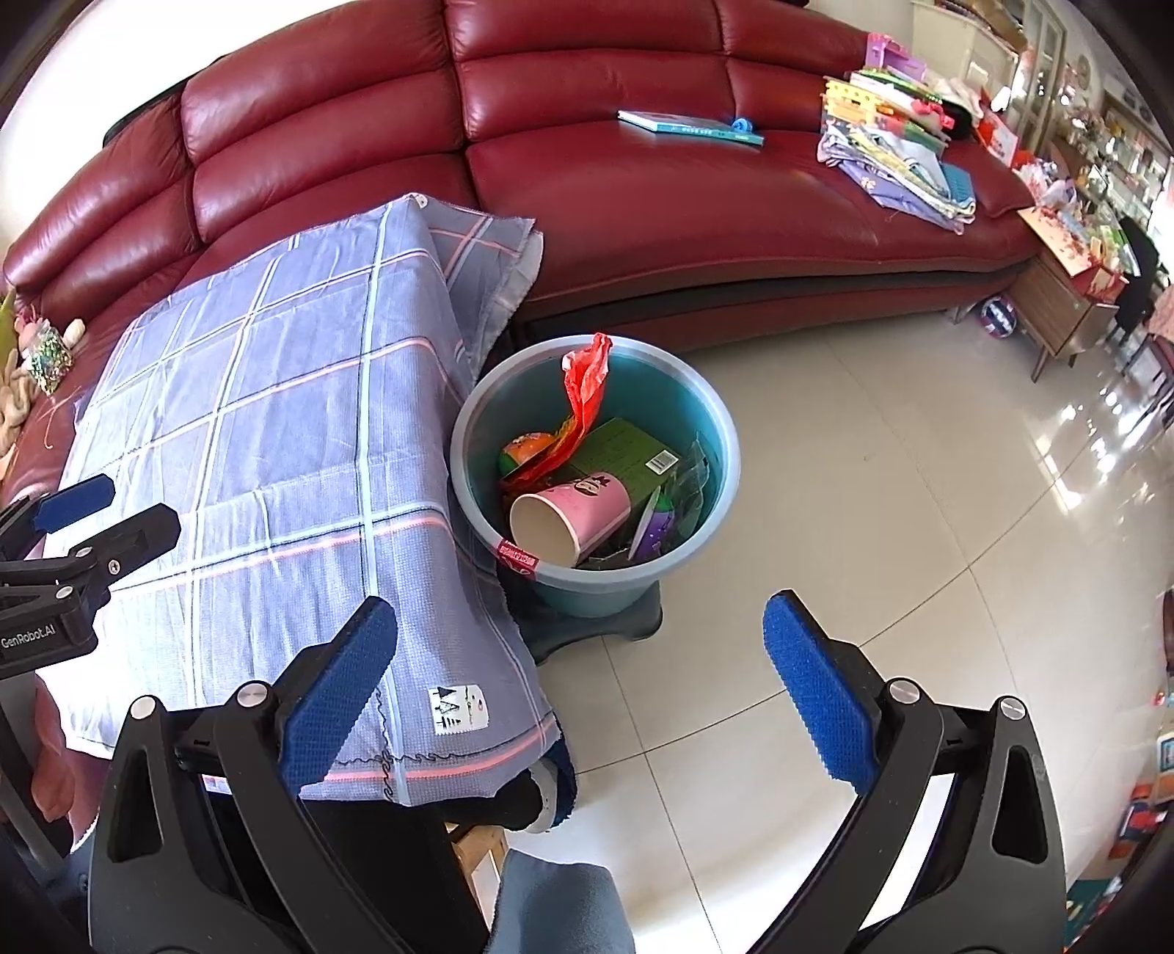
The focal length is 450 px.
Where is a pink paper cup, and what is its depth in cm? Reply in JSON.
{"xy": [580, 514], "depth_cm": 33.8}
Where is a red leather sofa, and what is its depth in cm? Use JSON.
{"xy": [661, 206], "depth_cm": 59.8}
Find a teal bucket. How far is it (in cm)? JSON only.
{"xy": [705, 419], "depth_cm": 38.7}
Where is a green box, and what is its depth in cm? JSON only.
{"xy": [632, 448], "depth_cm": 44.5}
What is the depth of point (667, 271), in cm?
61.2
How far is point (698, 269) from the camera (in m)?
0.626
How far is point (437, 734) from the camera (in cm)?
20.0
